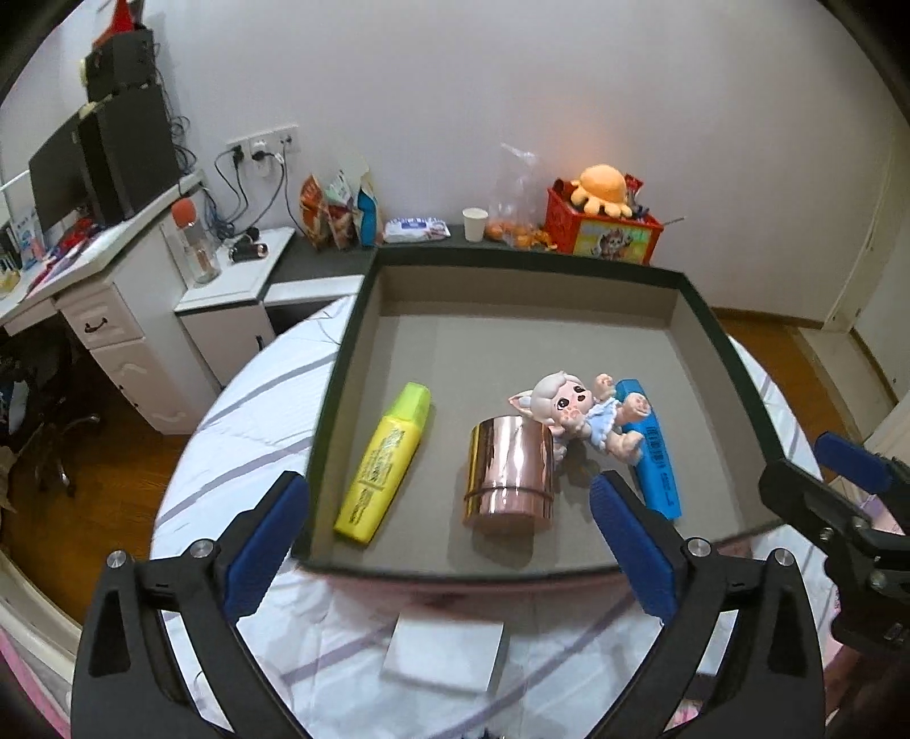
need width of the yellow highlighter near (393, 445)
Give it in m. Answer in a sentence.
The yellow highlighter near (393, 445) has a width of 0.026 metres.
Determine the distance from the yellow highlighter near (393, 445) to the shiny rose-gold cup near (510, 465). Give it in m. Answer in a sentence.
distance from the yellow highlighter near (393, 445) to the shiny rose-gold cup near (510, 465) is roughly 0.071 metres
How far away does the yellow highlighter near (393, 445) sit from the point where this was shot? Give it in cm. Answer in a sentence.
From where the picture was taken, the yellow highlighter near (393, 445) is about 19.7 centimetres away.
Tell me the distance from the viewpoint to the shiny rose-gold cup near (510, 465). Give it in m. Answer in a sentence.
The range from the camera to the shiny rose-gold cup near (510, 465) is 0.161 metres.
